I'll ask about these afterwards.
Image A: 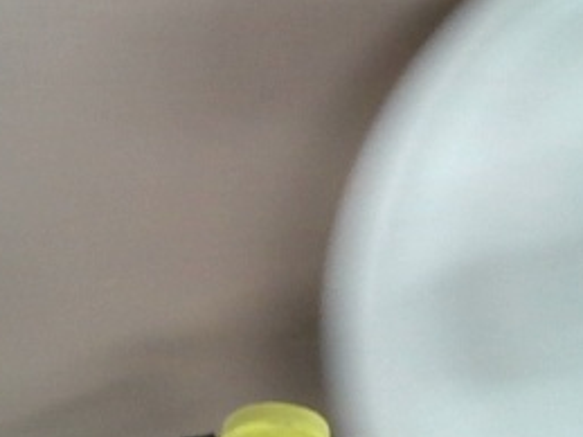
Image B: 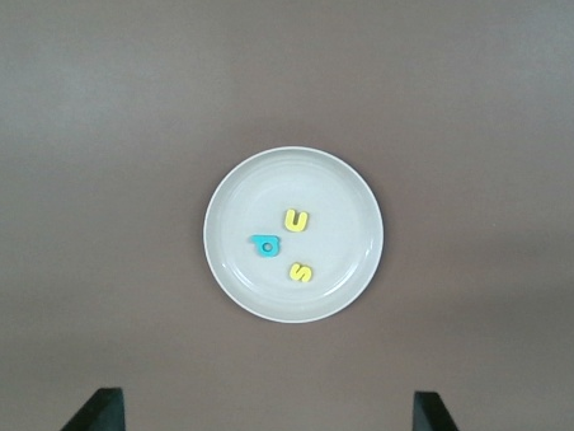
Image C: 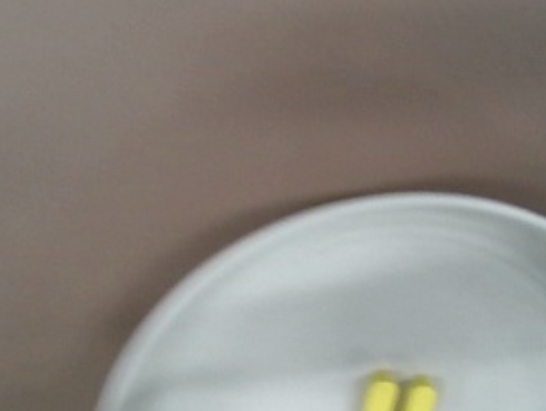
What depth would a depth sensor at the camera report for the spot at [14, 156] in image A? I'd say 20.3 cm.
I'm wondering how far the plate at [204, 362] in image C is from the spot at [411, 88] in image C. It comes to 11.1 cm.
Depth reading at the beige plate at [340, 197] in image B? That's 55.2 cm.
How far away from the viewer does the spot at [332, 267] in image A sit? Somewhere near 21.5 cm.
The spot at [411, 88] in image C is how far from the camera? Looks like 22.8 cm.
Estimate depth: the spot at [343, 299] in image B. Estimated at 55.8 cm.
